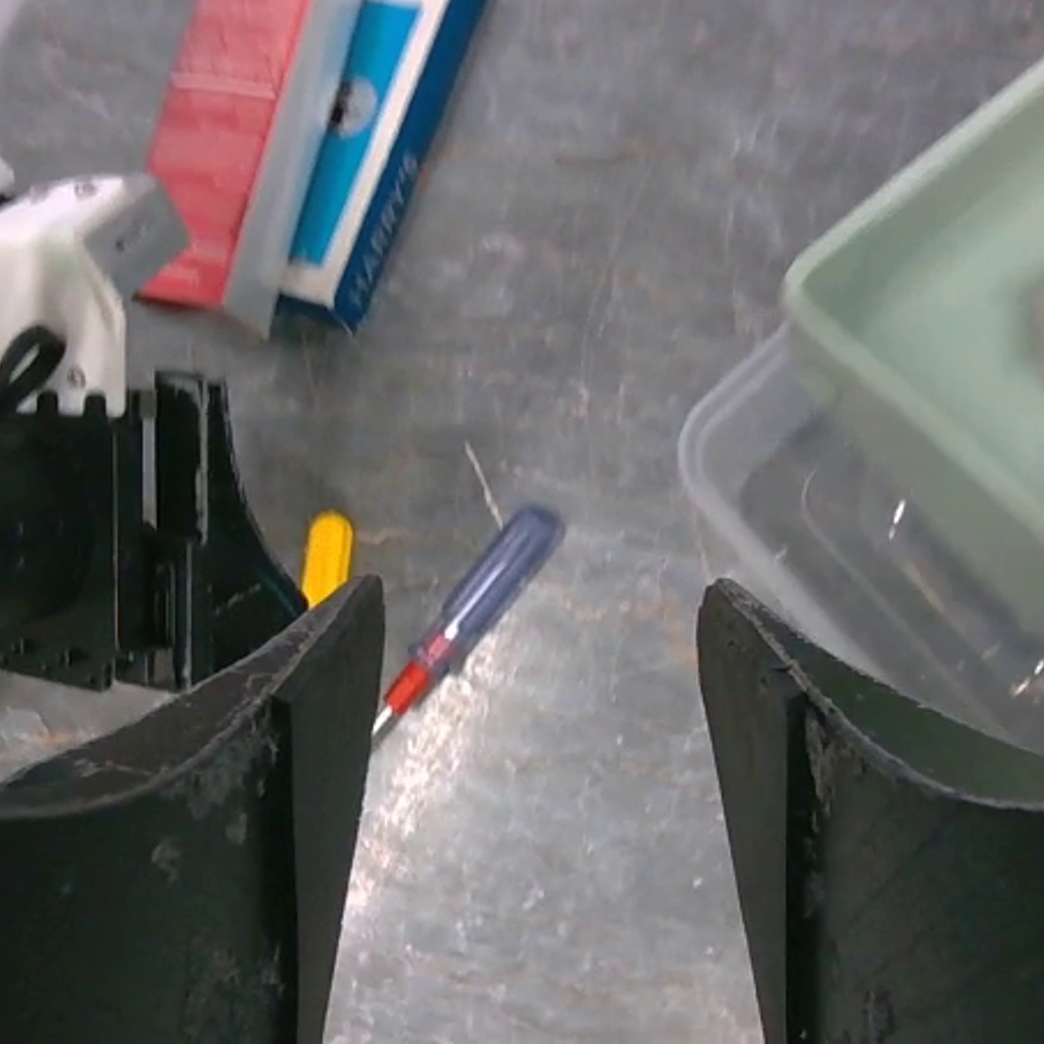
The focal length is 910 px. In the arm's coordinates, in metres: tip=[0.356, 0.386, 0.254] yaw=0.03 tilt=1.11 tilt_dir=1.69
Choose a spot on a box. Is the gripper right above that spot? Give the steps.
Box: pixel (425, 5)
Going straight down, the gripper lands at: (642, 655)
Gap right in the picture ≈ -0.085 m
Gap up in the picture ≈ 0.289 m
Picture right, in the arm's axes = (cos(yaw), sin(yaw)) = (cos(0.03), sin(0.03)) = (1.000, 0.030)
Picture up, in the arm's axes = (-sin(yaw), cos(yaw)) = (-0.030, 1.000)
Move = gap right * picture right + gap up * picture up = -0.085 * (1.000, 0.030) + 0.289 * (-0.030, 1.000) = (-0.094, 0.286) m
New position = tip + move = (0.356, 0.386) + (-0.094, 0.286) = (0.262, 0.672) m
Length of the move = sqrt((-0.094)^2 + 0.286^2) = 0.301 m
Lined up (within 0.02 m)? 0.301 >= 0.02, so no
